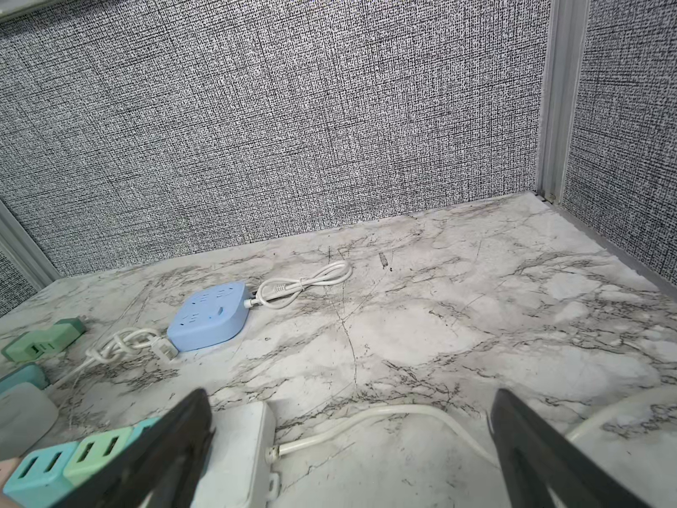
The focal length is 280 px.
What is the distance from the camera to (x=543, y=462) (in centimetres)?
7.0

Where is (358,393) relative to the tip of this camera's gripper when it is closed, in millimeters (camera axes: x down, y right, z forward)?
(81, 14, 188)

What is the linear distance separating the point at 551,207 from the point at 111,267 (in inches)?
38.67

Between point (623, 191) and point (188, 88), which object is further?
point (188, 88)

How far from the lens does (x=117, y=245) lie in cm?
71.1

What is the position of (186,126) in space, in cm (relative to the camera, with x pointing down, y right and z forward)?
(-22.8, -28.9, 55.6)

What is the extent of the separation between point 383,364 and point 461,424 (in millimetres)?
90

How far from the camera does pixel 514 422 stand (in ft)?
0.267

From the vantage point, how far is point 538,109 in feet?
1.480

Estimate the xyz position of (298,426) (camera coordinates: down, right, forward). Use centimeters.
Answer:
(15.1, -3.7, 27.4)

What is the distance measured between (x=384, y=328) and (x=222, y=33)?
0.507 metres

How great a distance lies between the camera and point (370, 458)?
0.767ft

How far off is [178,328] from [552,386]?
1.432 feet

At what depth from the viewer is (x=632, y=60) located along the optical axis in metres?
0.344

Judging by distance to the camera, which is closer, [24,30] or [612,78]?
[612,78]

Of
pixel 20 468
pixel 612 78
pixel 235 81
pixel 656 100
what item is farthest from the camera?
pixel 235 81

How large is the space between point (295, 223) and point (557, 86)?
1.687 ft

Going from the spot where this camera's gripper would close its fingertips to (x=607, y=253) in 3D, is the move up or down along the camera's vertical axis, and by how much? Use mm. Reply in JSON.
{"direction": "up", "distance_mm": 49}

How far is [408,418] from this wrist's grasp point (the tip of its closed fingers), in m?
0.186

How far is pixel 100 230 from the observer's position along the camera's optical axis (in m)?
0.697

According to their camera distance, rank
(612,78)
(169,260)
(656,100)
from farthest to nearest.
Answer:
(169,260)
(612,78)
(656,100)

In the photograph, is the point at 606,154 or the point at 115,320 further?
the point at 115,320

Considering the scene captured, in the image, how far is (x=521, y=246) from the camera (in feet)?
1.323

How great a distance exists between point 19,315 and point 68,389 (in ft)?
1.337

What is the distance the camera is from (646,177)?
35.0cm

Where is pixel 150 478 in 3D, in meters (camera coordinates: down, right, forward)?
(0.050, -0.045, 0.073)

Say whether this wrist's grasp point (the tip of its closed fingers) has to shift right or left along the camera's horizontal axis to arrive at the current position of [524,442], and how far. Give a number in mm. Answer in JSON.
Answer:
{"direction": "right", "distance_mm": 45}
